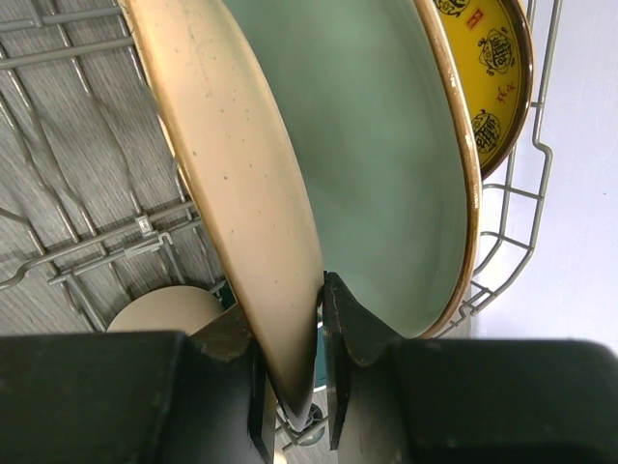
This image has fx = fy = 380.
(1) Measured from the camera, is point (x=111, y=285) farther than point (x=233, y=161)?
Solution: yes
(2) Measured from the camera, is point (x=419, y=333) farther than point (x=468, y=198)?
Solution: yes
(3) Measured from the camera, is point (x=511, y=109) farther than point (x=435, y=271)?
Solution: yes
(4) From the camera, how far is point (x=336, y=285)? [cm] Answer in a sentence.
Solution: Its depth is about 12.0 cm.
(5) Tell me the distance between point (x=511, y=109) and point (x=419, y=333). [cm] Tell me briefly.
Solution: Looks like 13.2 cm.
